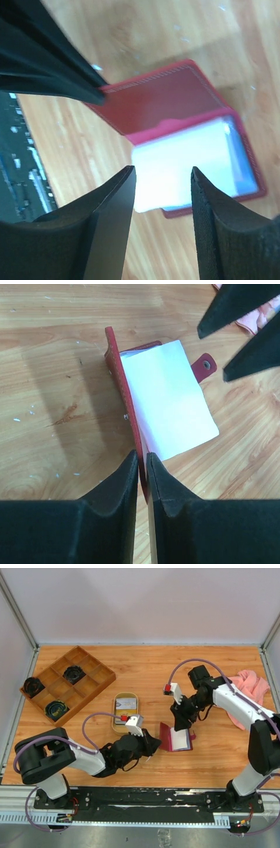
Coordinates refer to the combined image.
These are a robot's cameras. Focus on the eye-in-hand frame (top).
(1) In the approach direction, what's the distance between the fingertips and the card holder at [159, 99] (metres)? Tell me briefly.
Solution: About 0.057 m.
